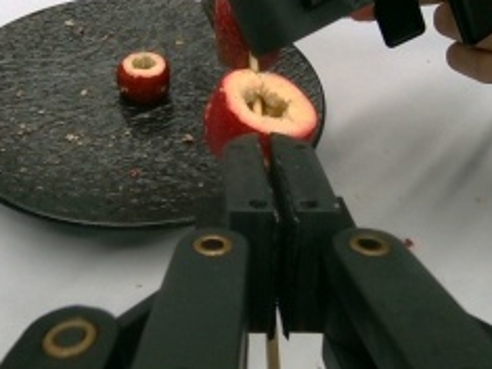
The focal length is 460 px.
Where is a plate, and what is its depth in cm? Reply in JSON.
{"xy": [93, 162], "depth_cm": 22.4}
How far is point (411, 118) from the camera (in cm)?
29.0
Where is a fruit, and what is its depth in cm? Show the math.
Position in the image: (141, 70)
Edges: (118, 78), (168, 78)
Size in pixels = 168 - 118 = 50 px
Real size: about 2.8 cm
Depth = focal length * real size / size in pixels = 460 * 2.8 / 50 = 25.8 cm
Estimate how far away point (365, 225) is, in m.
0.22
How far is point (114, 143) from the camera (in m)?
0.24
